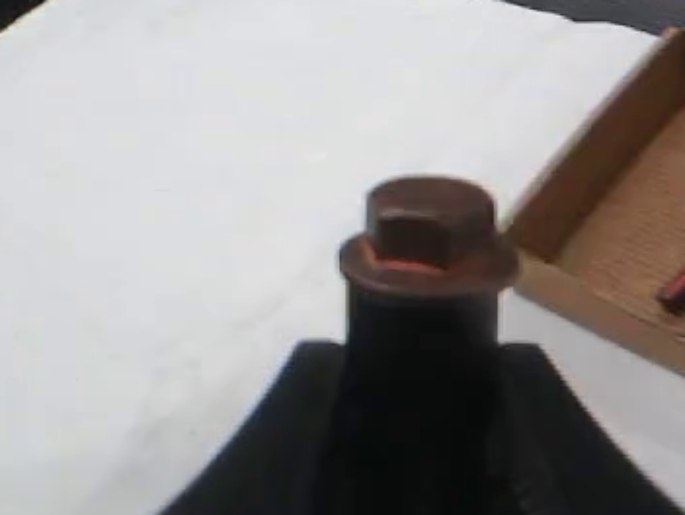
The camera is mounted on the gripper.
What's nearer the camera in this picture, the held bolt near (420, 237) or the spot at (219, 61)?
the held bolt near (420, 237)

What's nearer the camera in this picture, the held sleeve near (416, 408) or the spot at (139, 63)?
the held sleeve near (416, 408)

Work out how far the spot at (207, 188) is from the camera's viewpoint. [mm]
Close to 557 mm.

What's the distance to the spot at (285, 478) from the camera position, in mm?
It's roughly 88 mm from the lens.

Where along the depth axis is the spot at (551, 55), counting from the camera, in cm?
The depth is 53.2 cm.

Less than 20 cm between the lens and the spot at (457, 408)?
Yes.

